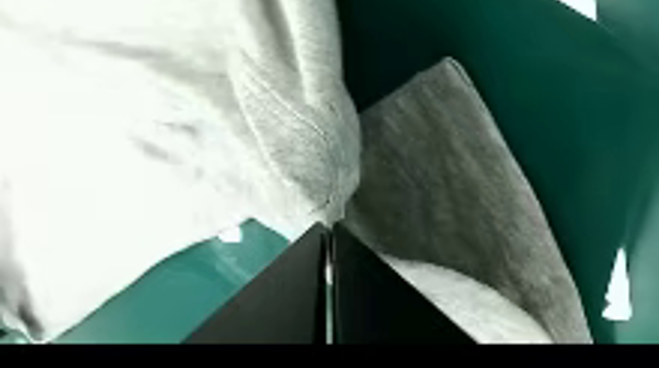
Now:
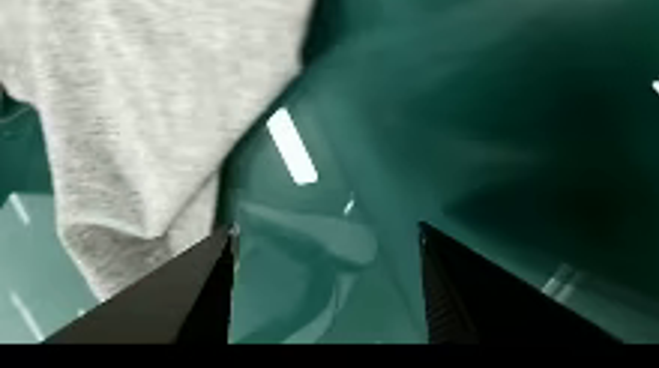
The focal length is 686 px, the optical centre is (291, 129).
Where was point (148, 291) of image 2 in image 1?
on the gripper
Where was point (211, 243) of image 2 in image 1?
on the gripper
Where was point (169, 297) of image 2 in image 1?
on the gripper
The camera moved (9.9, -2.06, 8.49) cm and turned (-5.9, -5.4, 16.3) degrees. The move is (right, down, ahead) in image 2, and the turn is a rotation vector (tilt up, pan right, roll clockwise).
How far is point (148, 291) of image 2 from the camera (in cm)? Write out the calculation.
Match in image 1: it moves with the camera, so can't triangulate
Estimated depth ~ 14.9 cm
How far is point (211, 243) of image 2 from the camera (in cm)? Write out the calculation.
Match in image 1: it moves with the camera, so can't triangulate
Estimated depth ~ 18.0 cm
